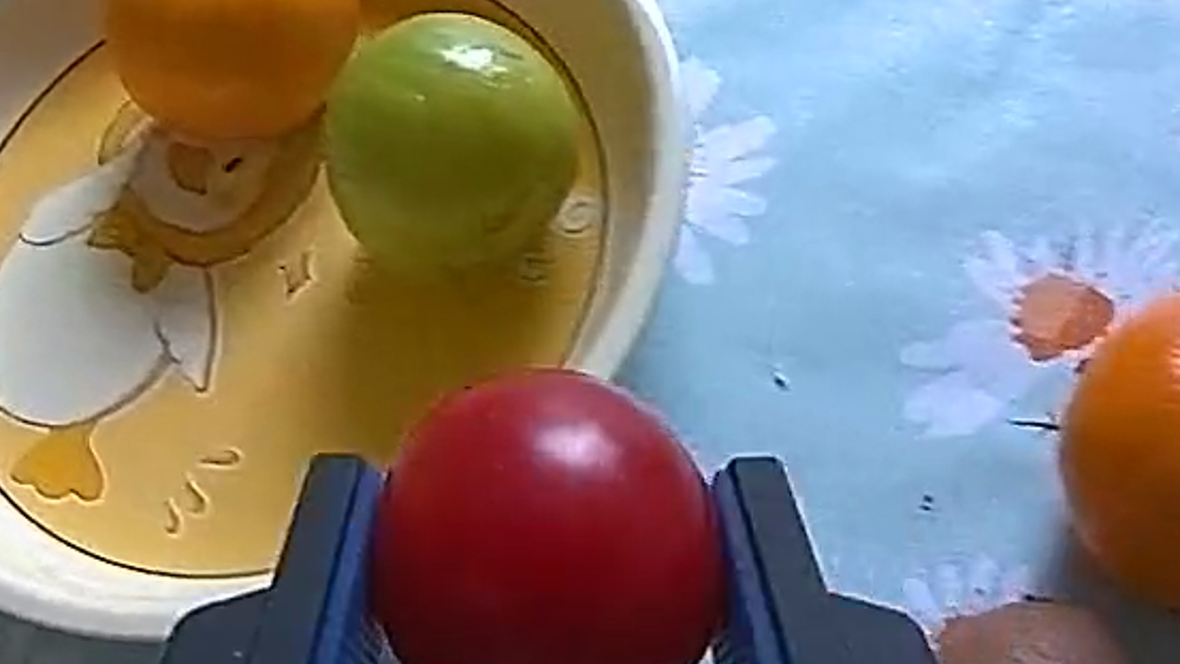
Quick one: is the green apple at (453,124) under 4 inches wide? Reply YES or NO. -> YES
How far do you reckon the green apple at (453,124) is from the red tomato at (549,547), in inches? A rough figure will do. -> about 6 inches
Please identify which of the red tomato at (549,547) and the green apple at (453,124) is nearest the camera. -> the red tomato
